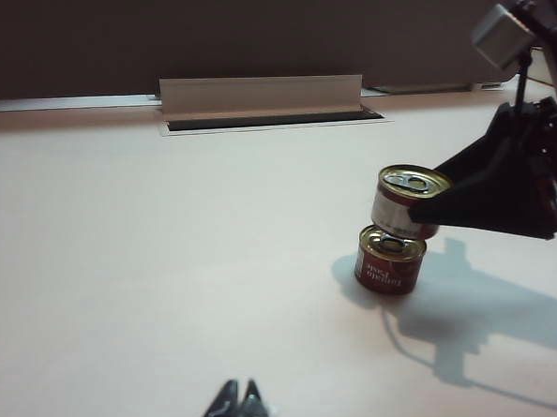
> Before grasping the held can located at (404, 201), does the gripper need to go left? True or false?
false
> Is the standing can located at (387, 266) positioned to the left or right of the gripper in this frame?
right
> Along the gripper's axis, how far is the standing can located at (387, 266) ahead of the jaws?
8.3 in
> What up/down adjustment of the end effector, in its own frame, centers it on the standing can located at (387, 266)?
down 4.3 in
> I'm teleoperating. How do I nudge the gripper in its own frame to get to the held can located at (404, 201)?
right 3.7 in, then down 2.1 in, then forward 8.4 in
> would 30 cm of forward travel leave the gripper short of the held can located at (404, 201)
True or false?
false
